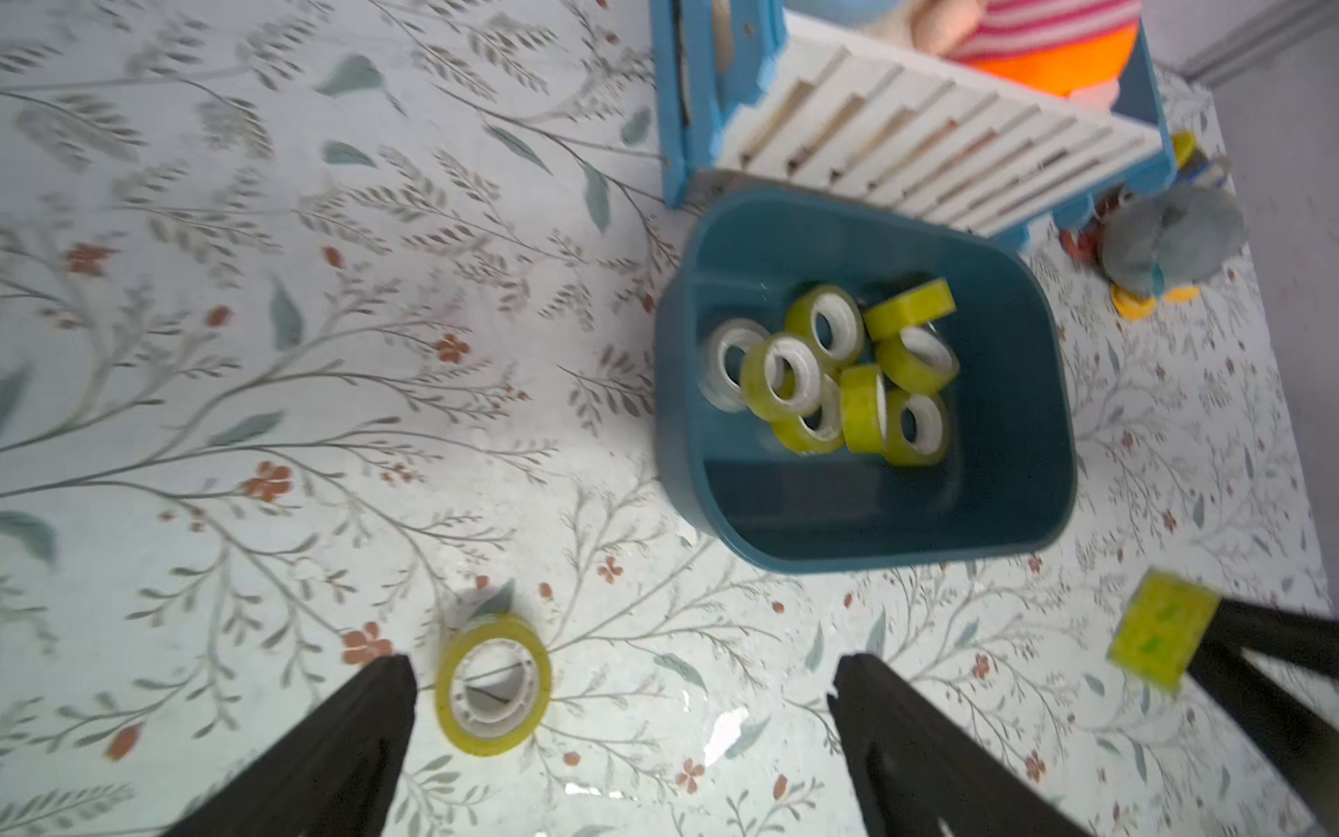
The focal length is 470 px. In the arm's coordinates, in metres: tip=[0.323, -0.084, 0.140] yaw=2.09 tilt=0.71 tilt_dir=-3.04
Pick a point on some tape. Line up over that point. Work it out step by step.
Tape: at (485, 725)
Spot straight below the gripper: (542, 577)
Gap right in the picture ≈ -0.024 m
Gap up in the picture ≈ -0.053 m
Picture right, in the arm's axes = (cos(yaw), sin(yaw)) = (cos(2.09), sin(2.09)) = (-0.496, 0.868)
Picture up, in the arm's axes = (-sin(yaw), cos(yaw)) = (-0.868, -0.496)
Move = gap right * picture right + gap up * picture up = -0.024 * (-0.496, 0.868) + (-0.053) * (-0.868, -0.496) = (0.058, 0.005) m
New position = tip + move = (0.323, -0.084) + (0.058, 0.005) = (0.381, -0.079) m
Length of the move = sqrt(0.058^2 + 0.005^2) = 0.058 m
Lined up before moving (within 0.02 m)? 0.058 >= 0.02, so no
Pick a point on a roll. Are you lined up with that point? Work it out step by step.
Roll: at (918, 361)
Spot straight below the gripper: (542, 577)
Gap right in the picture ≈ 0.220 m
Gap up in the picture ≈ 0.111 m
Picture right, in the arm's axes = (cos(yaw), sin(yaw)) = (cos(2.09), sin(2.09)) = (-0.496, 0.868)
Picture up, in the arm's axes = (-sin(yaw), cos(yaw)) = (-0.868, -0.496)
Move = gap right * picture right + gap up * picture up = 0.220 * (-0.496, 0.868) + 0.111 * (-0.868, -0.496) = (-0.205, 0.136) m
New position = tip + move = (0.323, -0.084) + (-0.205, 0.136) = (0.118, 0.052) m
Length of the move = sqrt((-0.205)^2 + 0.136^2) = 0.246 m
Lined up (within 0.02 m)? 0.246 >= 0.02, so no
